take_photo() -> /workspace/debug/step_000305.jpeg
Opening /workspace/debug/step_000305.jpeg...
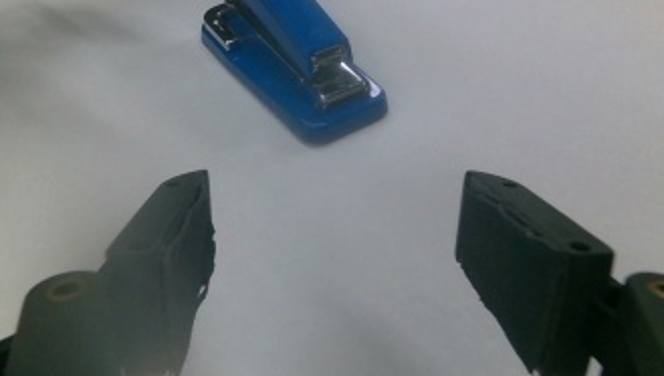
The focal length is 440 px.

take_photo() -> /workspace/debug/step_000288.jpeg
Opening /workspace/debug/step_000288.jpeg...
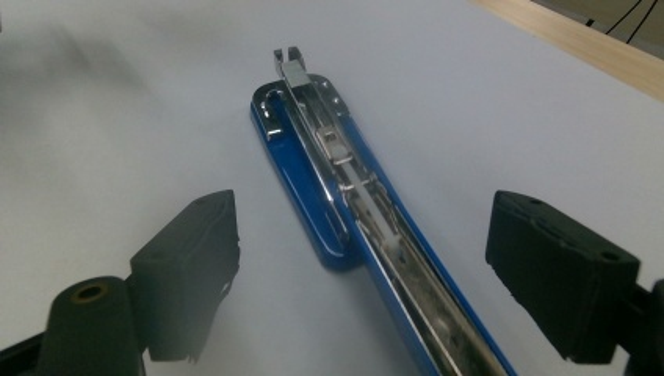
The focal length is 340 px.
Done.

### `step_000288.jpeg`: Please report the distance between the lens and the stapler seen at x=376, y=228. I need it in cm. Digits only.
14.1

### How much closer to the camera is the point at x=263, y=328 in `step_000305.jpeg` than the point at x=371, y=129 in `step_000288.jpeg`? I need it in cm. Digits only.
7.2

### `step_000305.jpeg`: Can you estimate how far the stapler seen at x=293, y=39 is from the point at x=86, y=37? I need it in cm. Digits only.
16.7

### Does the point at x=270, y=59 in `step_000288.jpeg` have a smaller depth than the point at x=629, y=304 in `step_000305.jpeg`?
No.

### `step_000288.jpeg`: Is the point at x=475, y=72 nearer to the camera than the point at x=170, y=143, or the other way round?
point at x=170, y=143

